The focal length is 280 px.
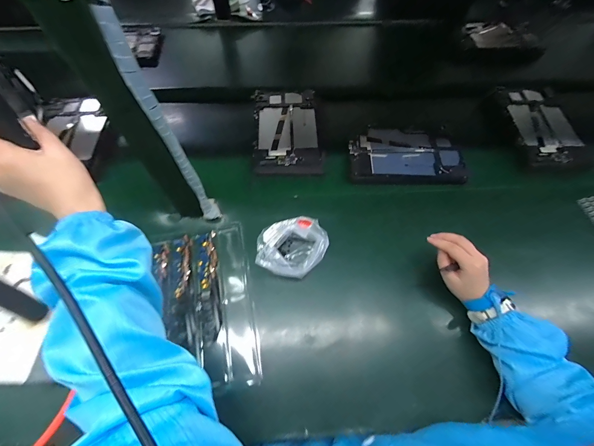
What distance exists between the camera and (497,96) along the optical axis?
2.311ft

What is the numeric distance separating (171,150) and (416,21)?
1100 mm

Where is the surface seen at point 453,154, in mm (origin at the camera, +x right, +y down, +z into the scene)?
(334, -146, 586)

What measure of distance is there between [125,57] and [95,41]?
25 mm

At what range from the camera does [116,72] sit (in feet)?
0.876

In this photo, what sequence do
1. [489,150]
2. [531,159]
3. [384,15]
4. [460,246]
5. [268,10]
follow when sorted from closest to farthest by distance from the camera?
[460,246] → [531,159] → [489,150] → [268,10] → [384,15]

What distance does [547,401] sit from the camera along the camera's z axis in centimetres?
35.3

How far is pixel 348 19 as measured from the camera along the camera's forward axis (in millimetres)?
1206

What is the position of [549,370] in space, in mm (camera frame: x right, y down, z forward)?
(328, 192, 358)

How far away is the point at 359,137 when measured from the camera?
606 millimetres

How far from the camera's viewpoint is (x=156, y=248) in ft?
1.623

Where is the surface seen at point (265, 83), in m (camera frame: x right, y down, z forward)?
(-0.114, -0.512, 1.008)

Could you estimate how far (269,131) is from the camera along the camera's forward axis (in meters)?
0.634

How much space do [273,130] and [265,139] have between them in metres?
0.029

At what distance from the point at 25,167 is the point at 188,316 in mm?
285

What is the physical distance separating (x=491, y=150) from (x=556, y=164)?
0.137 m

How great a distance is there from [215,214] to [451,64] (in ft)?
3.023

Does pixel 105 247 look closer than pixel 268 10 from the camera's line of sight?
Yes

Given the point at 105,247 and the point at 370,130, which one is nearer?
the point at 105,247

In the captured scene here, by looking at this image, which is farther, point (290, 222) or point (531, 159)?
point (531, 159)

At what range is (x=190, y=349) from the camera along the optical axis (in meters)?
0.423

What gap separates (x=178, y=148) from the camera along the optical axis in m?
0.379

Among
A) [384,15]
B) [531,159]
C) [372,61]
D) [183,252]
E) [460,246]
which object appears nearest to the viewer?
[460,246]
